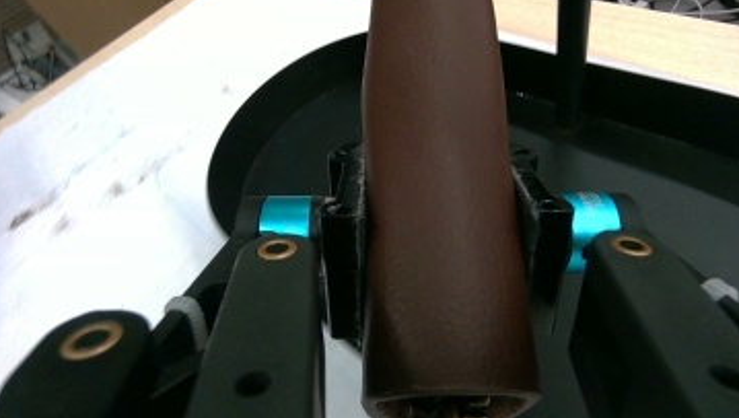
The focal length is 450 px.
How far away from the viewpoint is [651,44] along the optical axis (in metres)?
0.25

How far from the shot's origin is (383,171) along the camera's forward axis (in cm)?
9.5

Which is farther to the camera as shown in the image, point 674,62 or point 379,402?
point 674,62

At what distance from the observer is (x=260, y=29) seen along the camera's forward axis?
1.211 ft

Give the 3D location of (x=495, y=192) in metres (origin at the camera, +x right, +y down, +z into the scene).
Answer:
(0.026, -0.003, 0.091)

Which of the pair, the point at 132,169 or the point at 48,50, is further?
the point at 48,50

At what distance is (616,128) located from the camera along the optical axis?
19.6cm

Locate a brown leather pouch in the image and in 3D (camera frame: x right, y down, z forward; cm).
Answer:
(441, 163), at (1.5, -0.9, 9.1)

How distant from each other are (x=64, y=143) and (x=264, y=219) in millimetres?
342

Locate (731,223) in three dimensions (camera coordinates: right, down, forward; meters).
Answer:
(0.136, 0.005, 0.160)

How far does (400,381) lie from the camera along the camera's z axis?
79mm

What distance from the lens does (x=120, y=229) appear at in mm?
270

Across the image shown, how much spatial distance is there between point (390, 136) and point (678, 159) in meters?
0.15

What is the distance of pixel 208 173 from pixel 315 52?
3.69 inches

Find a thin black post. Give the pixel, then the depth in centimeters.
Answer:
(573,42), 16.8 centimeters

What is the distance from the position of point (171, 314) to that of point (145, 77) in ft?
1.20

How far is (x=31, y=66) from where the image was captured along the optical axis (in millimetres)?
1873

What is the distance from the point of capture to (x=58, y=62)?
1.86 m

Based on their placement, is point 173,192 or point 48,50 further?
point 48,50
